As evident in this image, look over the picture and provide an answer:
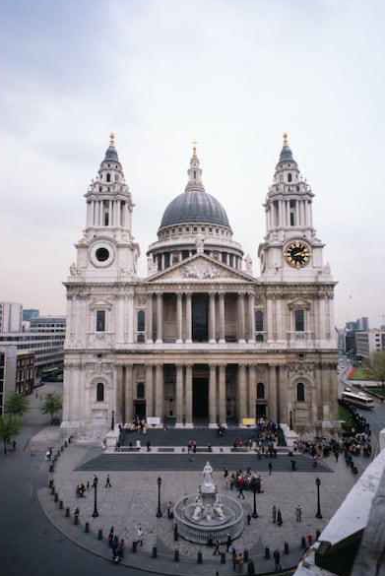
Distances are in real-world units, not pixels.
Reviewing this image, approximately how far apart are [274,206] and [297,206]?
10.3 feet

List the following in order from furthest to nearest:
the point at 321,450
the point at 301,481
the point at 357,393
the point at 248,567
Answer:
the point at 357,393 → the point at 321,450 → the point at 301,481 → the point at 248,567

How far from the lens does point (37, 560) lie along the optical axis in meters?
20.6

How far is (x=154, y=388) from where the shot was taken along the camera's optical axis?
1851 inches

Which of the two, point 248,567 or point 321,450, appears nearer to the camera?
point 248,567

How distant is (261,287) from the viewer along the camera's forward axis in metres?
49.9

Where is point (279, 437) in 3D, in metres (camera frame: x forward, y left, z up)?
(41.96, -9.44, -16.31)

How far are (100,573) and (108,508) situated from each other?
26.1ft

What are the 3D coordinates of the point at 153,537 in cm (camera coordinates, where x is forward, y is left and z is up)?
(2353, 241, -1526)

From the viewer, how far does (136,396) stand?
158 feet

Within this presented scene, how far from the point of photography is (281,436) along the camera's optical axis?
42.2 metres

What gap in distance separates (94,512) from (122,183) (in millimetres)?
40350

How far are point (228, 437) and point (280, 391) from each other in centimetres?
892

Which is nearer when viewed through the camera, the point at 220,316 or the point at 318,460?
the point at 318,460

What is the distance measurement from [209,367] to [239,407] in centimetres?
596

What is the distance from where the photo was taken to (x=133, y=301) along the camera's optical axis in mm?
49620

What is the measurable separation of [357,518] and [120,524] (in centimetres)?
2125

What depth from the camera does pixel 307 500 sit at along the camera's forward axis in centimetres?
2855

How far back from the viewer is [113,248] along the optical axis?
51002 mm

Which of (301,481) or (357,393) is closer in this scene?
(301,481)

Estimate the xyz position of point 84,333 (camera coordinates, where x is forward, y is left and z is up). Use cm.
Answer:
(4881, 1363, -570)

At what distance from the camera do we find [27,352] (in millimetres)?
79072

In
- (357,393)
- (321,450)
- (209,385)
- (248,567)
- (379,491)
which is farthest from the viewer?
(357,393)
